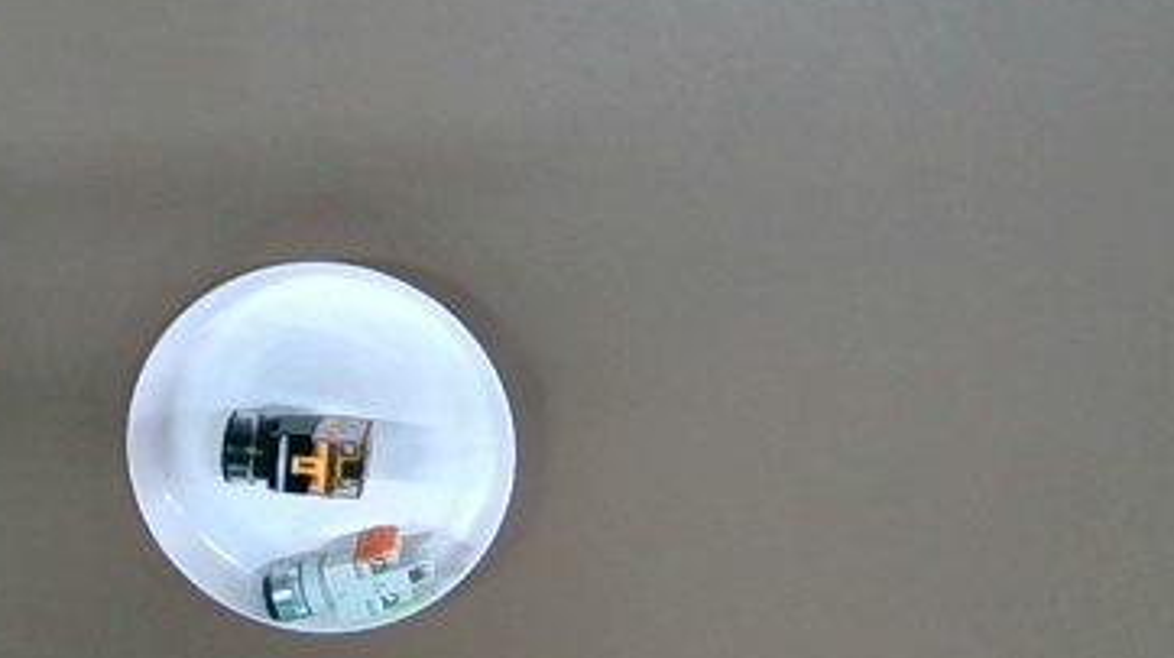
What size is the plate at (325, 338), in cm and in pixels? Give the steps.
Real size: about 18.4 cm
Opposite edges: (128, 448), (514, 448)
Apparent size = 514 - 128 = 386 px
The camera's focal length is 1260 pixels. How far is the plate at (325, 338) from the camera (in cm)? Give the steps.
Distance from the camera = focal length * real size / apparent size = 1260 * 18.4 / 386 = 60.1 cm
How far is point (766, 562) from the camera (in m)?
0.625
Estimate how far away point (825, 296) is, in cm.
59.9
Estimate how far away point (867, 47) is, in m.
0.577
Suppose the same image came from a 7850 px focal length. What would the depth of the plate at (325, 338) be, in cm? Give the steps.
Distance from the camera = focal length * real size / apparent size = 7850 * 18.4 / 386 = 374.2 cm
